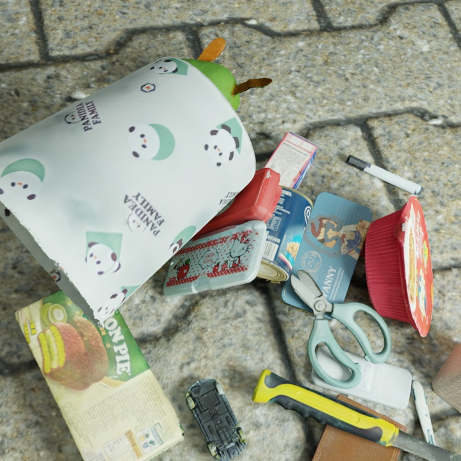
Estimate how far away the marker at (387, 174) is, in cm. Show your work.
Edge pixels: (347, 158), (421, 192)
Actual size across the view ~ 13.2 cm
Size in the image = sqrt((421 - 347)**2 + (192 - 158)**2) = 81 px
Focal length ~ 590 px
Distance from the camera = focal length * actual size / size in the image = 590 * 13.2 / 81 = 96.1 cm
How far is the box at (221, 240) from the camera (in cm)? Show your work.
Edge pixels: (279, 175), (163, 294)
Actual size across the view ~ 22.0 cm
Size in the image = sqrt((279 - 163)**2 + (294 - 175)**2) = 166 px
Distance from the camera = focal length * actual size / size in the image = 590 * 22.0 / 166 = 78.2 cm
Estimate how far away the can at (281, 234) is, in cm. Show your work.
Edge pixels: (297, 191), (267, 280)
Actual size across the view ~ 12.6 cm
Size in the image = sqrt((297 - 267)**2 + (280 - 191)**2) = 94 px
Distance from the camera = focal length * actual size / size in the image = 590 * 12.6 / 94 = 79.1 cm
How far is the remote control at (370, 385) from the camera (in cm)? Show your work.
Edge pixels: (312, 370), (409, 397)
Actual size across the view ~ 13.7 cm
Size in the image = sqrt((409 - 312)**2 + (397 - 370)**2) = 101 px
Distance from the camera = focal length * actual size / size in the image = 590 * 13.7 / 101 = 80.0 cm
